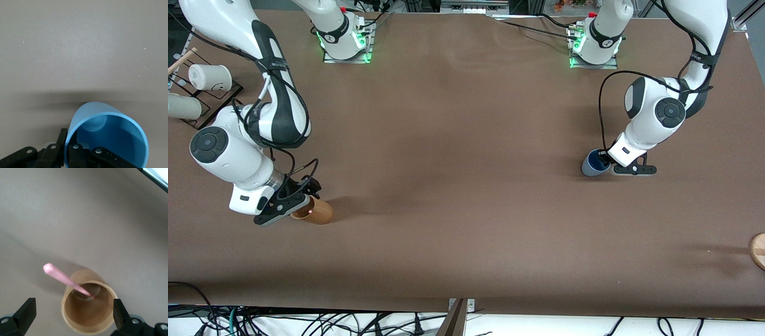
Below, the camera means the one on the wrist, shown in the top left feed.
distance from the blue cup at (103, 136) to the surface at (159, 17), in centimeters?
~19.4 cm.
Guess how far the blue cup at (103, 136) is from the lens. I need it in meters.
~0.203 m.
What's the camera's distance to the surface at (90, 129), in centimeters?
~21.7 cm.
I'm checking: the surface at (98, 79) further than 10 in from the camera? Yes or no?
No.
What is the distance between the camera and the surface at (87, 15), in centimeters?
~20.0 cm.
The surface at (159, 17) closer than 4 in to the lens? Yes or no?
No.
